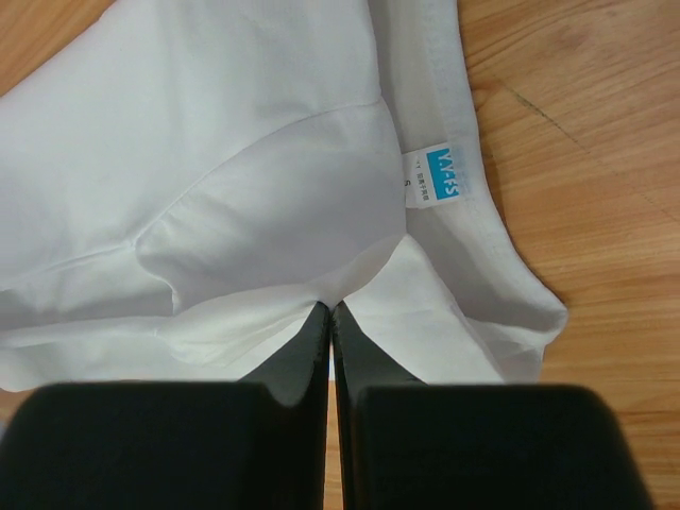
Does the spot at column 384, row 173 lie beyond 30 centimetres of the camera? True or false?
False.
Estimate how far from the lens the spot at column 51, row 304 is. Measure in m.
0.361 metres.
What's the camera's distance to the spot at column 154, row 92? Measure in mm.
201 millimetres.
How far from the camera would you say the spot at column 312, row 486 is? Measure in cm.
6.8 centimetres.
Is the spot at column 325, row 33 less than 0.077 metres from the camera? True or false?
False.
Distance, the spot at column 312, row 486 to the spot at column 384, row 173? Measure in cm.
14.2 centimetres.
